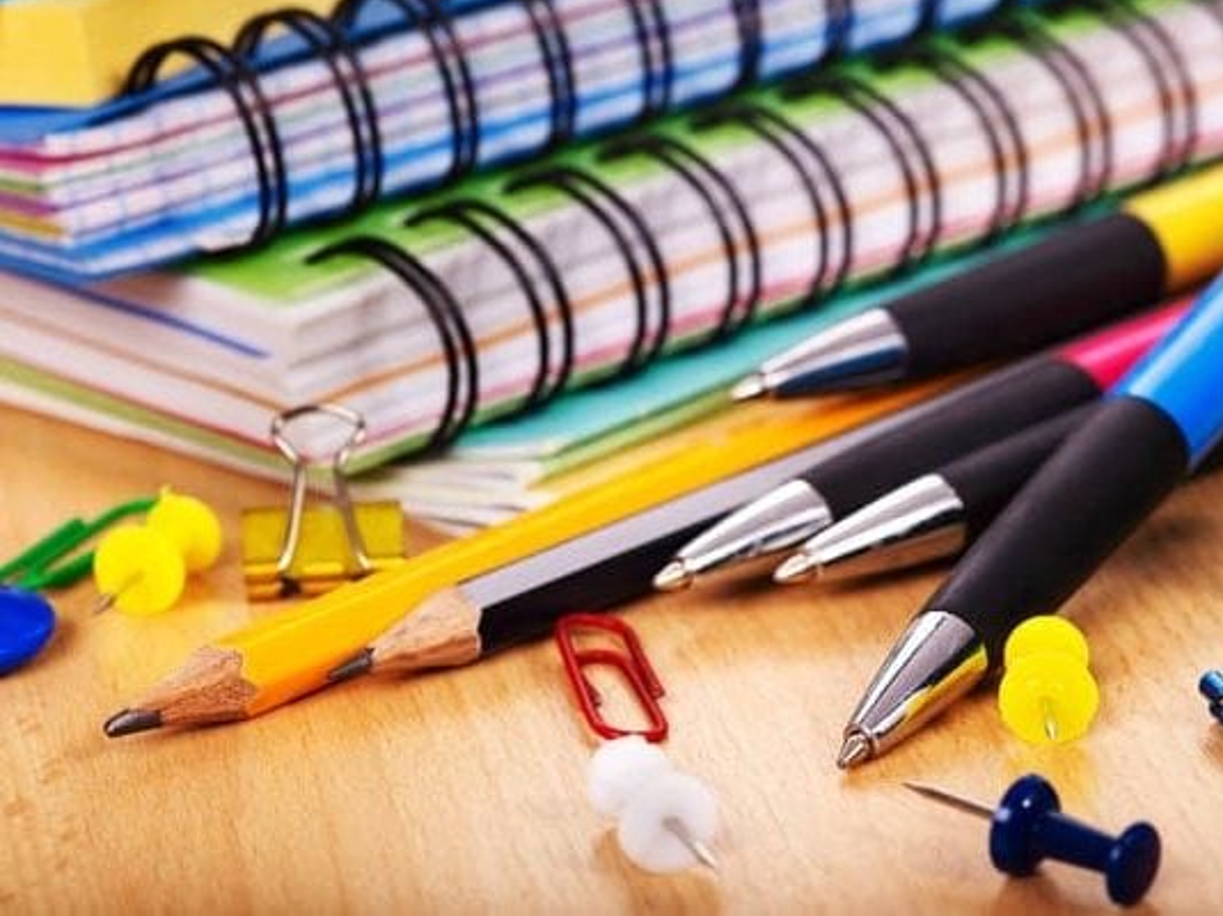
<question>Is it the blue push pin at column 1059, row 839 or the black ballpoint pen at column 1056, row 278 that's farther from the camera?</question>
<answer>the black ballpoint pen</answer>
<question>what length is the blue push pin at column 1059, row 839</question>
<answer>0.9 inches</answer>
